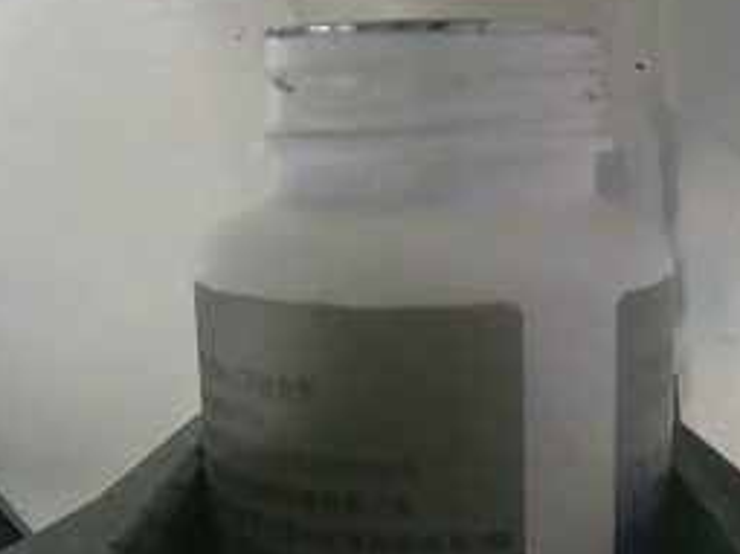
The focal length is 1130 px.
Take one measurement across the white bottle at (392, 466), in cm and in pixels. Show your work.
Real size ≈ 4.6 cm
Endpoints: (210, 466), (666, 466)
Size in pixels = 666 - 210 = 456 px
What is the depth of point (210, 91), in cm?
17.4
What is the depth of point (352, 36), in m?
0.101
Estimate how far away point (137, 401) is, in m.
0.262
